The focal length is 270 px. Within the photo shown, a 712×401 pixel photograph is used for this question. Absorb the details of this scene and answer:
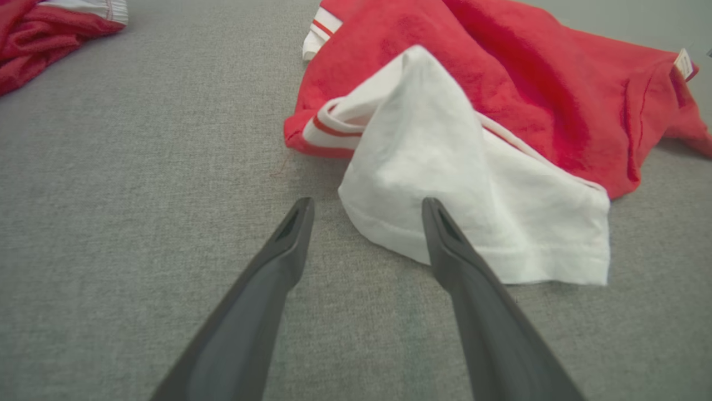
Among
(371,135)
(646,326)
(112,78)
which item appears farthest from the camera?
(112,78)

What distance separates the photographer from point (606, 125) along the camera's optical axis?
0.503 feet

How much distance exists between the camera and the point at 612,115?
0.560ft

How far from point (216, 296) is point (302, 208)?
0.055 m

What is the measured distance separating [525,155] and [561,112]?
6.5 centimetres

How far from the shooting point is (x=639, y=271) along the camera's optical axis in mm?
138

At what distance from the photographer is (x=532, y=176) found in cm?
12.5

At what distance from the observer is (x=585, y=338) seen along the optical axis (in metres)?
0.120

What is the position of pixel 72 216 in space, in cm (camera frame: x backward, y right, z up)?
(-12.1, -13.3, -1.2)

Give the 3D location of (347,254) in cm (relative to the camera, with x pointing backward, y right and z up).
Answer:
(-12.5, -0.4, -2.9)

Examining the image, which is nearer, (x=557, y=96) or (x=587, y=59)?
(x=557, y=96)

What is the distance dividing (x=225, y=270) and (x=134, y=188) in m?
0.067

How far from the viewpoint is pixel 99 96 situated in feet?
0.561

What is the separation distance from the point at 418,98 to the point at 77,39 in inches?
11.28

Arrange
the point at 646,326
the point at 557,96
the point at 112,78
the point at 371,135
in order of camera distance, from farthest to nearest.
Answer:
the point at 112,78
the point at 557,96
the point at 646,326
the point at 371,135

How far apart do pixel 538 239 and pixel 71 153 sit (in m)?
0.247

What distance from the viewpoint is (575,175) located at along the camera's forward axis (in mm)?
153

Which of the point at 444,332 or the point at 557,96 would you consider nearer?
the point at 444,332

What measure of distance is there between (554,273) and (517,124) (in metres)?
0.083

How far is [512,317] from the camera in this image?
6.0 centimetres

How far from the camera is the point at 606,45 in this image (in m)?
0.228

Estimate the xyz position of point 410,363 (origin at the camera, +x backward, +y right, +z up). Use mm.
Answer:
(-107, 22, -69)
